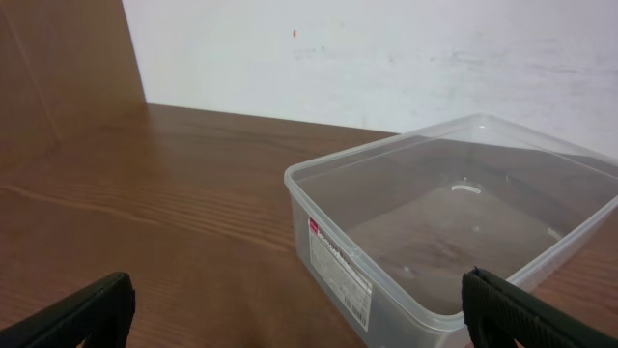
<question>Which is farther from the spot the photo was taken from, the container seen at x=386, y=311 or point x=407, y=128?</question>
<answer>Point x=407, y=128 is further.</answer>
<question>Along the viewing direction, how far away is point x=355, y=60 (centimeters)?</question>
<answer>About 55.7 cm from the camera.</answer>
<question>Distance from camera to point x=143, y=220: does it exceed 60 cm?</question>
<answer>No</answer>
